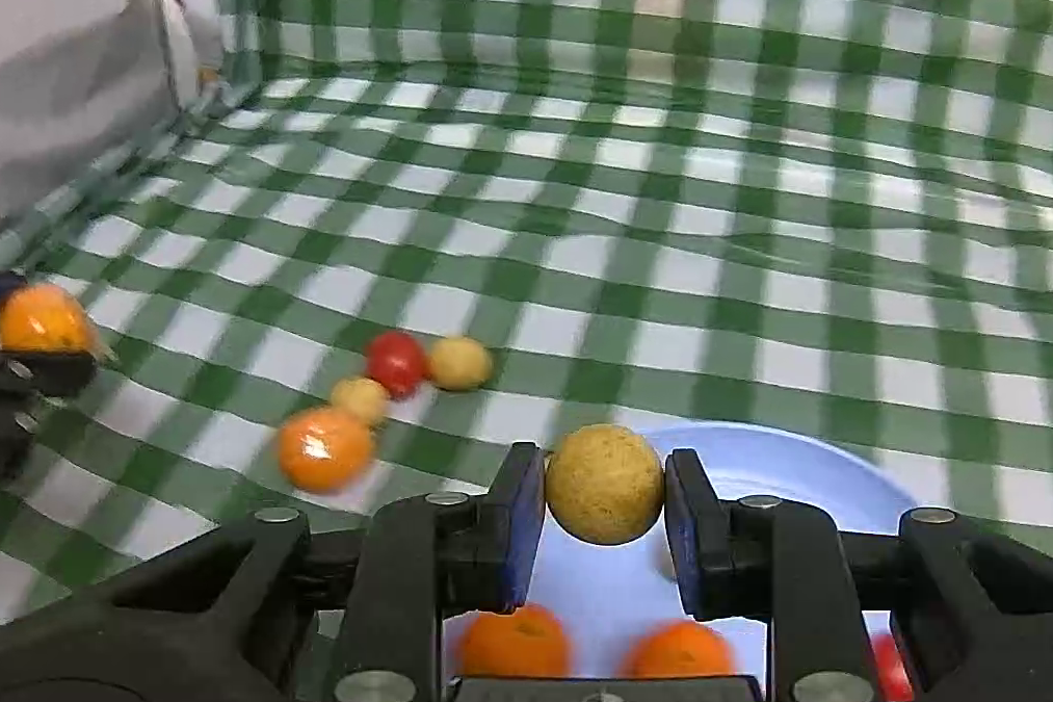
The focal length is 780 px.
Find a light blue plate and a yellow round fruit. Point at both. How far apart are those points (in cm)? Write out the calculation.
Light blue plate: at (780, 461), depth ≈ 31.7 cm
Yellow round fruit: at (605, 484), depth ≈ 13.7 cm
Offset in the image plane ≈ 8.3 cm
Depth offset = 31.7 - 13.7 = 18.0 cm
Straight-line distance = √(offset in the image plane² + depth offset²) = √(8.3² + 18.0²) = 19.8 cm
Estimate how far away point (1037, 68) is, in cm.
51.5
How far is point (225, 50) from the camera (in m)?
0.583
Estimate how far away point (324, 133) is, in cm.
55.2
